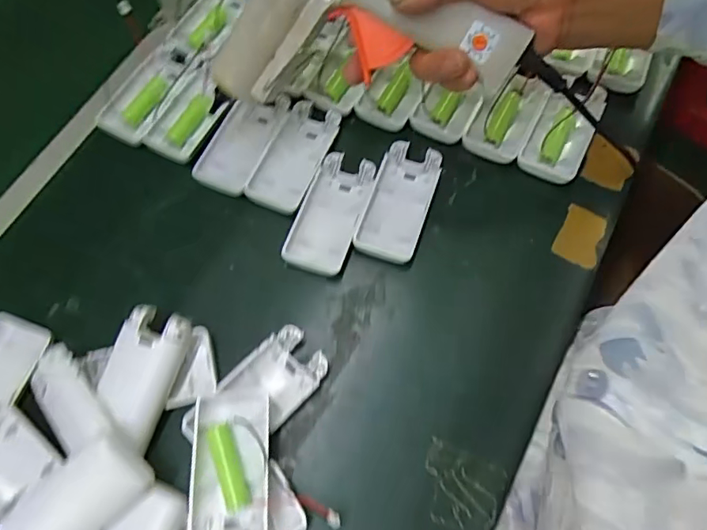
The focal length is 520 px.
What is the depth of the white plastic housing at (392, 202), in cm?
38.9
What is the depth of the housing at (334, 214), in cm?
38.3
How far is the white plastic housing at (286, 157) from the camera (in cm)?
40.7
